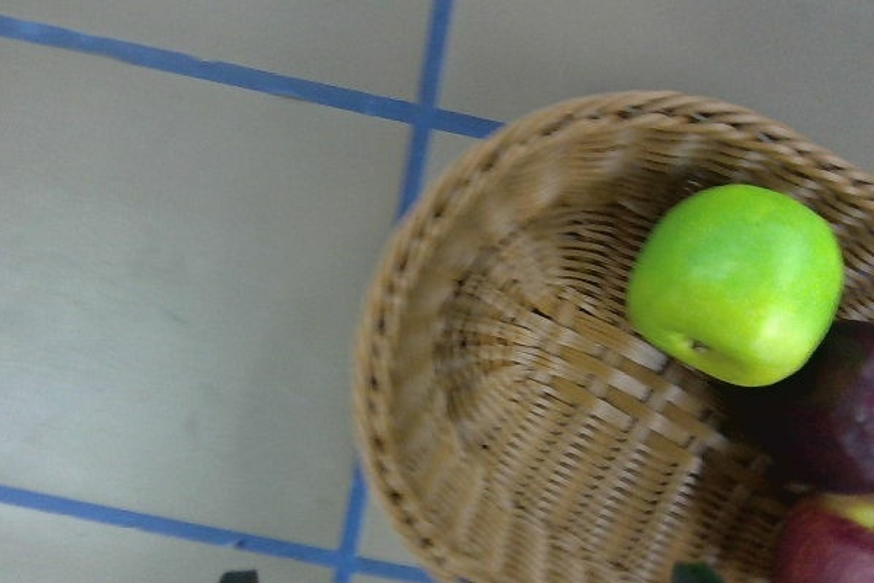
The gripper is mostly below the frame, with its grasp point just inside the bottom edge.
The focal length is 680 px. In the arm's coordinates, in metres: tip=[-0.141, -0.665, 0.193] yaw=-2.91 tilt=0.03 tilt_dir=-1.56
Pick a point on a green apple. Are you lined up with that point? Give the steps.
Green apple: pixel (735, 285)
Spot straight below the gripper: (435, 425)
Offset right in the picture ≈ 0.119 m
Offset up in the picture ≈ 0.066 m
Picture right, in the arm's axes = (cos(yaw), sin(yaw)) = (cos(-2.91), sin(-2.91)) = (-0.973, -0.230)
Picture up, in the arm's axes = (-sin(yaw), cos(yaw)) = (0.230, -0.973)
Move = offset right × picture right + offset up × picture up = 0.119 × (-0.973, -0.230) + 0.066 × (0.230, -0.973) = (-0.101, -0.092) m
Target = tip + move = (-0.141, -0.665) + (-0.101, -0.092) = (-0.242, -0.757) m
Distance to move = √((-0.101)² + (-0.092)²) = 0.137 m
Lined up (within 0.02 m)? 0.137 ≥ 0.02, so no
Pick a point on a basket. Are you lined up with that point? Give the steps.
Basket: pixel (381, 410)
Spot straight below the gripper: (435, 425)
Offset right in the picture ≈ -0.024 m
Offset up in the picture ≈ 0.018 m
Picture right, in the arm's axes = (cos(yaw), sin(yaw)) = (cos(-2.91), sin(-2.91)) = (-0.973, -0.230)
Picture up, in the arm's axes = (-sin(yaw), cos(yaw)) = (0.230, -0.973)
Move = offset right × picture right + offset up × picture up = -0.024 × (-0.973, -0.230) + 0.018 × (0.230, -0.973) = (0.027, -0.012) m
Target = tip + move = (-0.141, -0.665) + (0.027, -0.012) = (-0.114, -0.677) m
Distance to move = √(0.027² + (-0.012)²) = 0.030 m
Lined up (within 0.02 m)? 0.030 ≥ 0.02, so no
